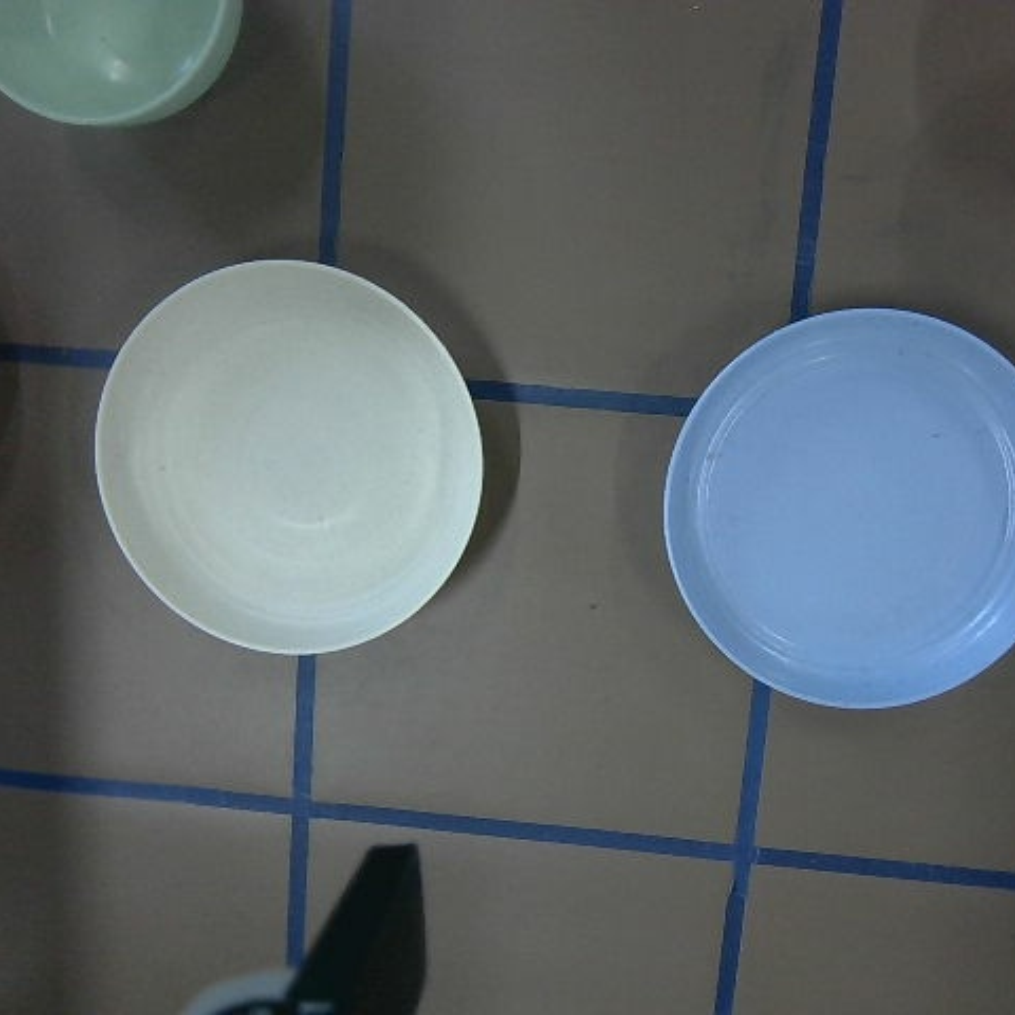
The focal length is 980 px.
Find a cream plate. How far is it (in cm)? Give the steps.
Pixel: (290, 453)
Edges: (288, 261), (288, 654)
Apparent size = 654 − 261 = 393 px
Physical size ≈ 20.0 cm
Distance from the camera = focal length × physical size / apparent size = 980 × 20.0 / 393 = 49.9 cm
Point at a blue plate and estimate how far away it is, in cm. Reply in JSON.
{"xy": [865, 502], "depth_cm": 50.9}
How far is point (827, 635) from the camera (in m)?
0.516
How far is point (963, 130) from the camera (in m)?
0.485
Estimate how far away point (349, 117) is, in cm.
49.6
